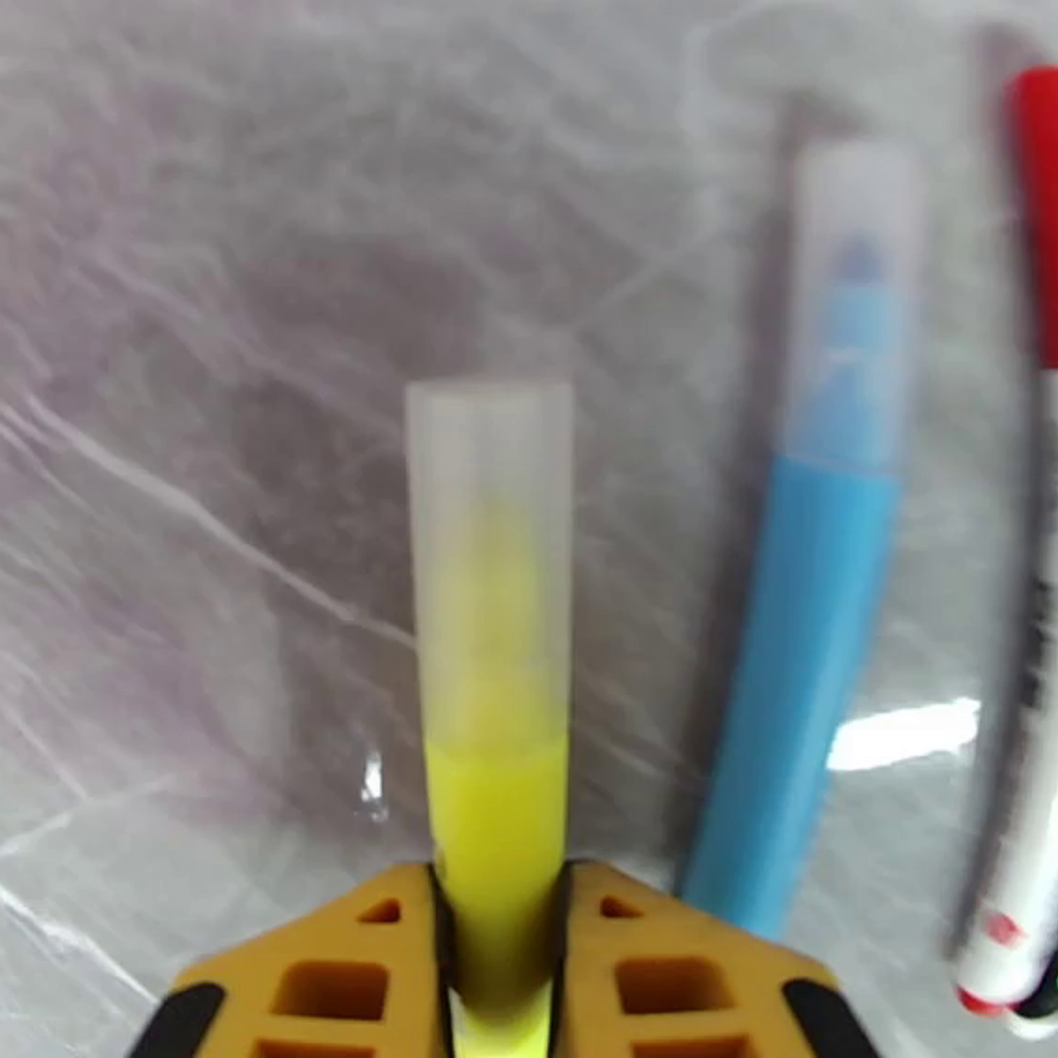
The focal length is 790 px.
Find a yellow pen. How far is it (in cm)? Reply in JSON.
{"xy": [487, 442], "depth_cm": 6.6}
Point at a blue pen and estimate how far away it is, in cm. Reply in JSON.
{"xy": [859, 198], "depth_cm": 7.8}
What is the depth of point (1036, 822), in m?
0.083
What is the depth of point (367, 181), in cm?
8.6
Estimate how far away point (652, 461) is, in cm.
9.0
